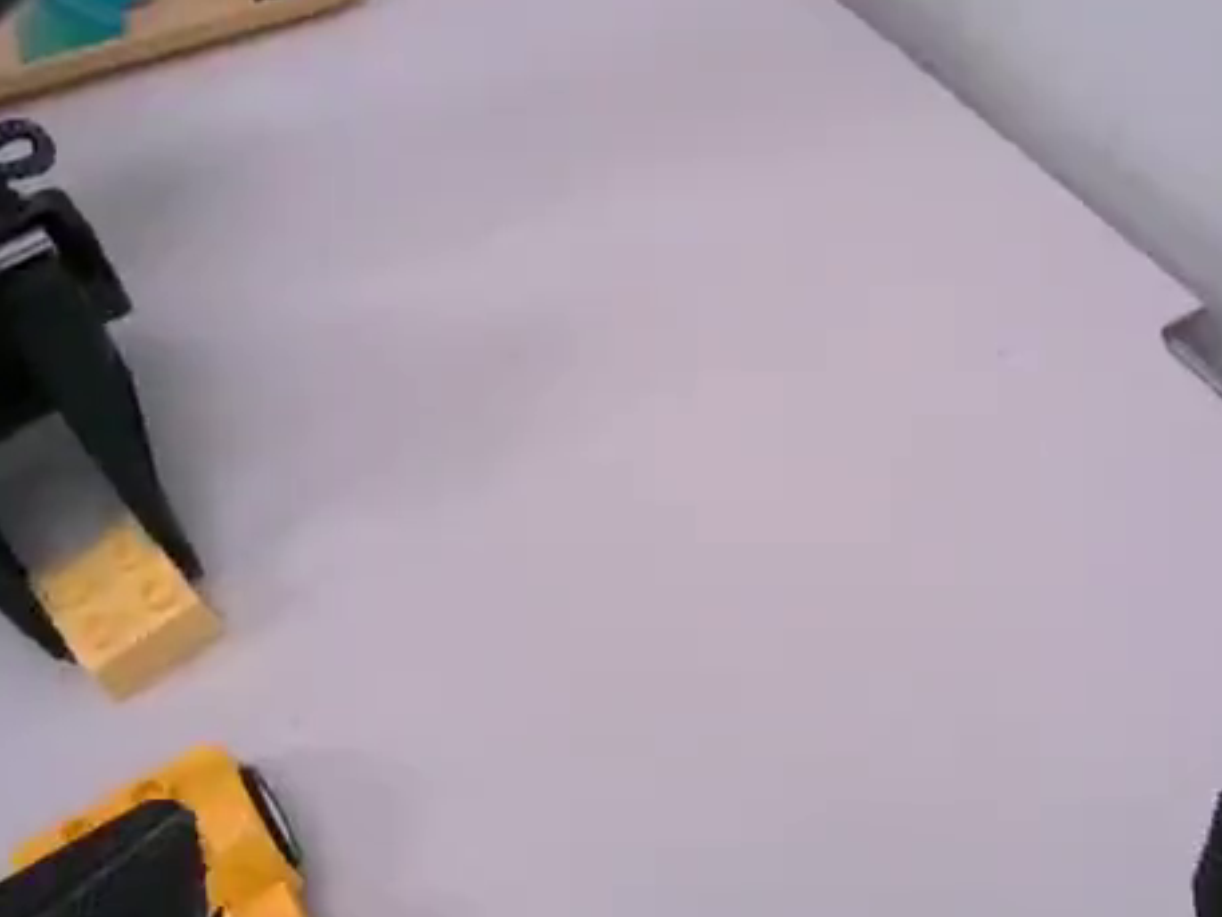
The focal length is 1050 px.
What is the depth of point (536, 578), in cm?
30.8
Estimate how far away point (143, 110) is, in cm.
42.4
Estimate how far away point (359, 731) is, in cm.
27.8
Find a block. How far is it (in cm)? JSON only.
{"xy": [129, 618], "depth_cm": 27.3}
